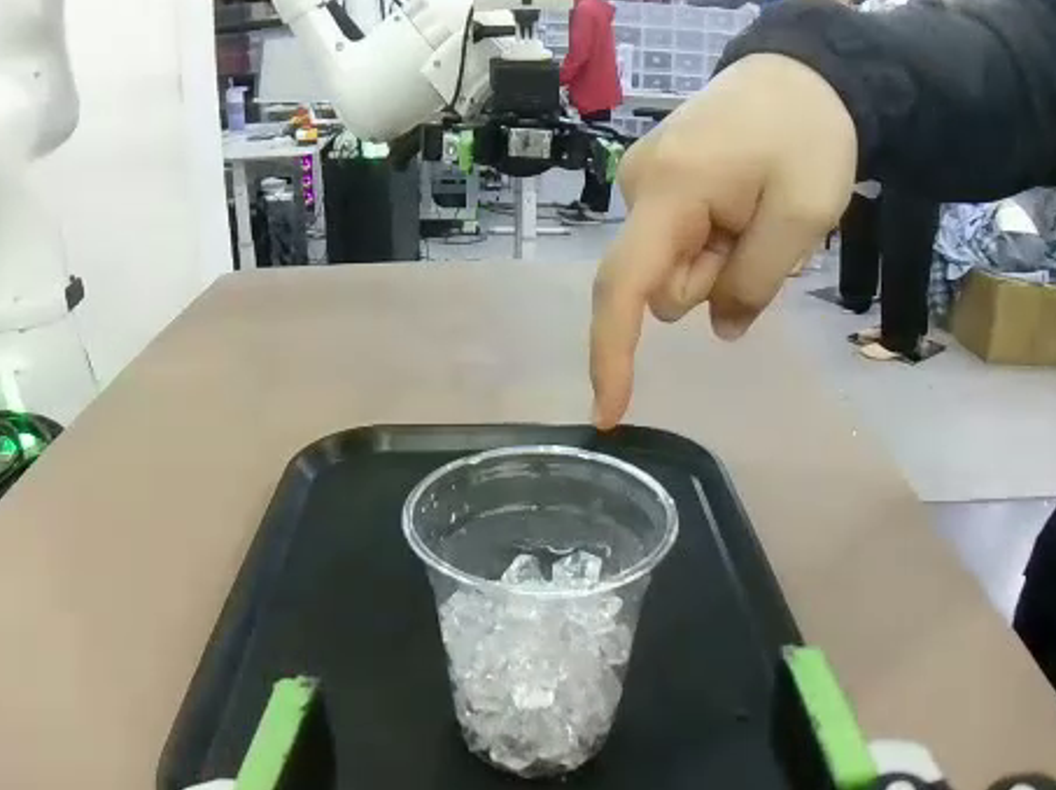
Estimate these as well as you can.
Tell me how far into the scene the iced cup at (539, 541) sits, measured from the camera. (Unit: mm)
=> I'd estimate 313 mm.
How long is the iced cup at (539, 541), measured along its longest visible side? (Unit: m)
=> It comes to about 0.117 m.
